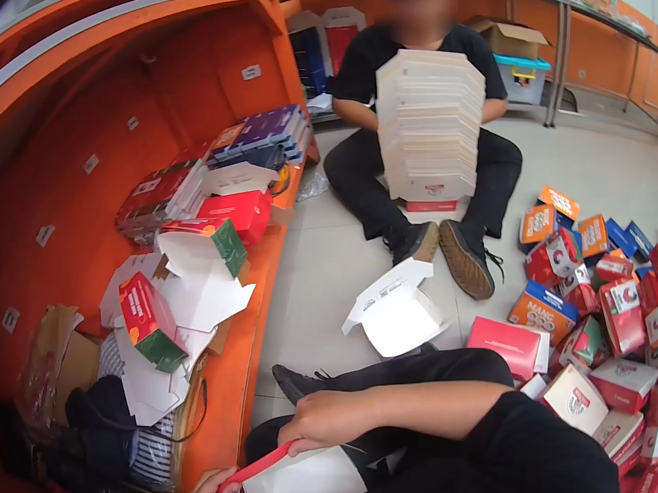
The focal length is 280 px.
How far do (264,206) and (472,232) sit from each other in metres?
0.596

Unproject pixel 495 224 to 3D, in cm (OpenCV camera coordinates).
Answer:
(53.5, -8.0, 79.8)

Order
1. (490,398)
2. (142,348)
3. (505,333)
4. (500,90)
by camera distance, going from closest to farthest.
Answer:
(490,398), (142,348), (505,333), (500,90)

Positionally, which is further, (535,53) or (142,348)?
(535,53)

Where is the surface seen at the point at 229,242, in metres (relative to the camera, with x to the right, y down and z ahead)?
(-0.199, -0.010, 0.537)

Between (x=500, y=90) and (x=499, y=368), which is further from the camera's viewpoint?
(x=500, y=90)

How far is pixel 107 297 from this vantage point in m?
0.737

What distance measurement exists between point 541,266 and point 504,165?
0.359 metres

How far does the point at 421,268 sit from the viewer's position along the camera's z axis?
68.5 cm

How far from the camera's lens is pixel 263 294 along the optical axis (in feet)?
2.149

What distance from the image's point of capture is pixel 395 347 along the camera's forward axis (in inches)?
25.13

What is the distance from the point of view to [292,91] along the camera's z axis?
3.351 feet

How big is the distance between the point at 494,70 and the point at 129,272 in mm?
1388

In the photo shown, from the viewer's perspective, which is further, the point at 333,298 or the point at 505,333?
the point at 333,298

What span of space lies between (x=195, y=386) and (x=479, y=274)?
75.6cm

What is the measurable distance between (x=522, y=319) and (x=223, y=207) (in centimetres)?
80.0

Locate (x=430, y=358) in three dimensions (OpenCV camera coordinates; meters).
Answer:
(0.183, 0.204, 0.464)

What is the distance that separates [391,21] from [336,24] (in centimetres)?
104.7

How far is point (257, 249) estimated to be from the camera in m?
0.756

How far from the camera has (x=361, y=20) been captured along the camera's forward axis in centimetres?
132.7

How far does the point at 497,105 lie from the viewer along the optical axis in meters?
0.740

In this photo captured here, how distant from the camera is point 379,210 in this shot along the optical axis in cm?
89.6

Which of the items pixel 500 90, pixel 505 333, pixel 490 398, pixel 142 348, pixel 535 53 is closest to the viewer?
pixel 490 398
